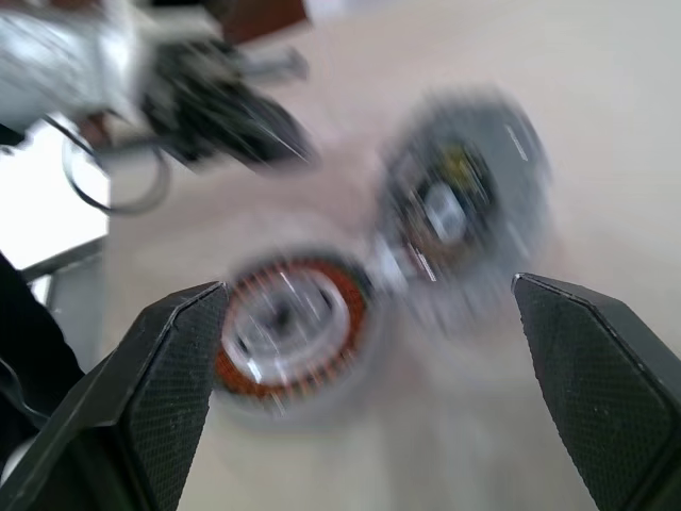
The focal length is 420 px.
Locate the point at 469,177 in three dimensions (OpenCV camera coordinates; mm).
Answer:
(56, -33, 175)

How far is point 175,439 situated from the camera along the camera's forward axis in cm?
7.0

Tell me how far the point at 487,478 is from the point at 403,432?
0.034 m

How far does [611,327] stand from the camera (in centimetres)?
6.9

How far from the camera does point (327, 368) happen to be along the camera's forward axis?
18.0cm

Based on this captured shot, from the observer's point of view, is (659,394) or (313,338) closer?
(659,394)

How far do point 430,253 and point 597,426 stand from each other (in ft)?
0.350

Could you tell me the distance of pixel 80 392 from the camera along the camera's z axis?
2.39 inches

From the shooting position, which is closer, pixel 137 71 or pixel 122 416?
pixel 122 416

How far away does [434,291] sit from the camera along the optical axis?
168 mm

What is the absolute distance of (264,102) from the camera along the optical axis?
20.7cm

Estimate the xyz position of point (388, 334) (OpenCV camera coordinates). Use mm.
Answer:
(25, 37, 198)

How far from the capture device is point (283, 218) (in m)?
0.279

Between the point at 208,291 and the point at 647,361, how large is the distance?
0.079m

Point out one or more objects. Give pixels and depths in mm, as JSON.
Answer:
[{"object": "housing", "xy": [293, 341], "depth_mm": 182}]

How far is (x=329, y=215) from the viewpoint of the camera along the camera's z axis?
0.268 m

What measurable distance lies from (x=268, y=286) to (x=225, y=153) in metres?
0.073

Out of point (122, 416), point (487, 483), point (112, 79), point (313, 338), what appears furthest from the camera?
point (112, 79)
